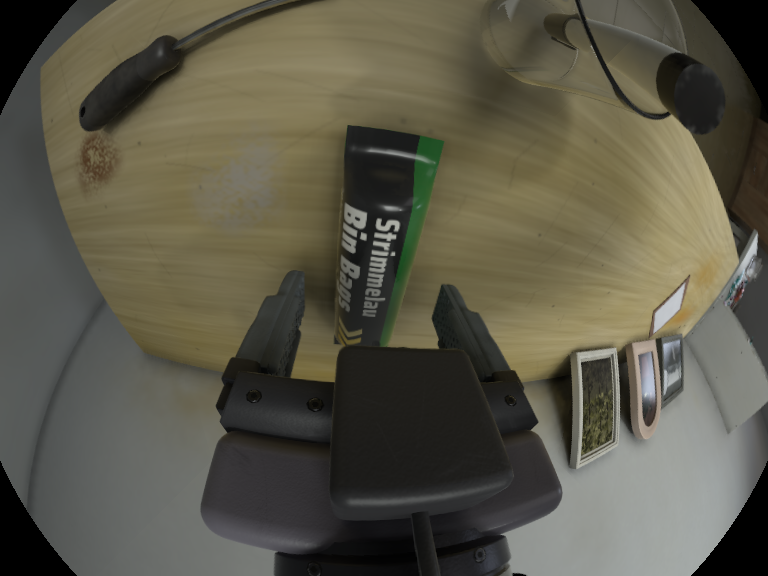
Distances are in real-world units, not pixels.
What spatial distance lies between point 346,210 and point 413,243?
0.041 m

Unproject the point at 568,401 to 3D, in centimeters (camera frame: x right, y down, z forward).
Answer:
(36.6, 22.5, 37.5)

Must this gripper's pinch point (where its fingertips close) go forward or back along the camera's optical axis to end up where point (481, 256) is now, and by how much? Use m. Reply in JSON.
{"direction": "forward", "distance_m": 0.044}

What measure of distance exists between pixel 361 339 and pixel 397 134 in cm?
13.8

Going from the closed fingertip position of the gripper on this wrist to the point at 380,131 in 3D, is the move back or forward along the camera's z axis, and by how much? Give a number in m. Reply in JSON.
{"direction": "back", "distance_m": 0.043}

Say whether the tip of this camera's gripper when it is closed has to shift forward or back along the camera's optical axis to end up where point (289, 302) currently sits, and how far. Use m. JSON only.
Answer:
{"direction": "back", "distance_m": 0.041}

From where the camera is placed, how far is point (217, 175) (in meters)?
0.140

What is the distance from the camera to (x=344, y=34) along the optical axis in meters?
0.090

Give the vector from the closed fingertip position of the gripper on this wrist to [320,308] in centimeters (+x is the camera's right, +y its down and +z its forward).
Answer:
(-5.3, 1.4, 7.8)

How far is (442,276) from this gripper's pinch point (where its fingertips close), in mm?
83

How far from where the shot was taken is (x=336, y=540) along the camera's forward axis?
3.2cm

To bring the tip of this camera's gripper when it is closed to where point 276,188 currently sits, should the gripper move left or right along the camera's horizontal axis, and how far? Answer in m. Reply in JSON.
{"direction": "left", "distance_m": 0.066}

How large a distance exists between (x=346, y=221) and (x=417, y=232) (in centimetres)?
3.8

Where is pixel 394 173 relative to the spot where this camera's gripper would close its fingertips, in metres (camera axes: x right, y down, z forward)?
(0.013, -0.064, -0.037)

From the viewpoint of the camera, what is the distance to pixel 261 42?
85 mm

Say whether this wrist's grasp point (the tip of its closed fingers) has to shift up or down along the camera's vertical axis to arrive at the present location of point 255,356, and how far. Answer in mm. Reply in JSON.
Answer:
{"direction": "down", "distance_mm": 20}

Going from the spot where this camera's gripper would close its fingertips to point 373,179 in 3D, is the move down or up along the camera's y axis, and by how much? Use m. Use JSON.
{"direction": "up", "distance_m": 0.059}

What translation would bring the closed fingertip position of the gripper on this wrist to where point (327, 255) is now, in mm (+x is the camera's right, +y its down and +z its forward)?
(-37, -31, 37)

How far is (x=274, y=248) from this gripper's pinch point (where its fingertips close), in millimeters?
92

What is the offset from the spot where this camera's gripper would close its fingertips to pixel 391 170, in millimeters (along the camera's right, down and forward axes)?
(11, -66, -37)
